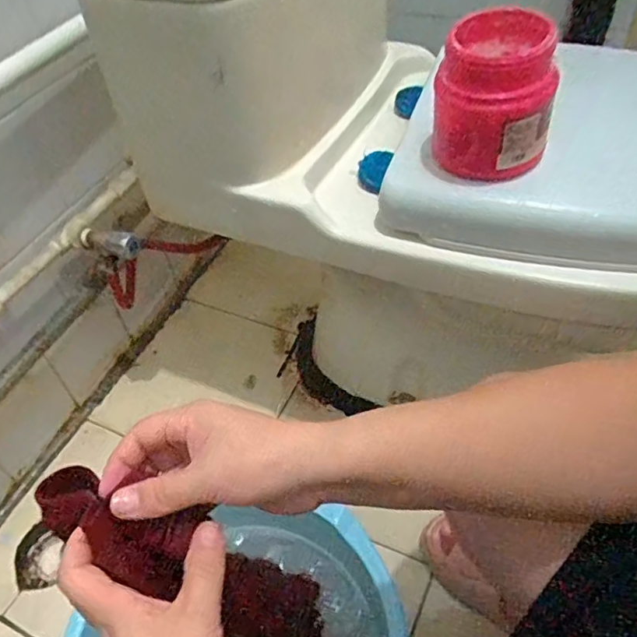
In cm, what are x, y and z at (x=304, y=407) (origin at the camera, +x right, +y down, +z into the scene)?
(-2.4, 14.8, 93.0)

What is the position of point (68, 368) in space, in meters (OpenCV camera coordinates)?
(-0.405, 0.082, 0.910)

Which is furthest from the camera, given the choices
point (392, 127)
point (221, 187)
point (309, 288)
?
point (309, 288)

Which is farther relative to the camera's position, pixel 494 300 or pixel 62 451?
pixel 62 451

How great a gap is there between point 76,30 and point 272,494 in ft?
1.574

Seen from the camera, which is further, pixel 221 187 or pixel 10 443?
pixel 10 443

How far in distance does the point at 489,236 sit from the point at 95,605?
42.8 centimetres

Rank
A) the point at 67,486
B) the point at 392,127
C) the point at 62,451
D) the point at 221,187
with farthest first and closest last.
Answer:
the point at 62,451 > the point at 392,127 > the point at 221,187 > the point at 67,486

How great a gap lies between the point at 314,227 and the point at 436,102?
16.4 centimetres

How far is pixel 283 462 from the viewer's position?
29.9 centimetres

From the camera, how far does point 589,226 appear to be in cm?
49.9

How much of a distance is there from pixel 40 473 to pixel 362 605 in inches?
21.81

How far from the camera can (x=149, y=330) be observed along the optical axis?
103.3 centimetres

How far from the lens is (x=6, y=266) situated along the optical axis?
0.723 meters

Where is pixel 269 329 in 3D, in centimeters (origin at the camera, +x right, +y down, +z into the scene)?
(-9.1, 2.1, 105.4)

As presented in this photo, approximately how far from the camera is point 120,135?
619 millimetres

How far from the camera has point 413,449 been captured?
1.034 ft

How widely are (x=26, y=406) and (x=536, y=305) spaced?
744 mm

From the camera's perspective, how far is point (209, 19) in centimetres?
50.2

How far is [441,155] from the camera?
52.8 centimetres

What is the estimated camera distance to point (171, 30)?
51.8 cm

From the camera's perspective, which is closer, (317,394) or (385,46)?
(385,46)

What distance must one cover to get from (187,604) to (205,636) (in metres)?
0.018
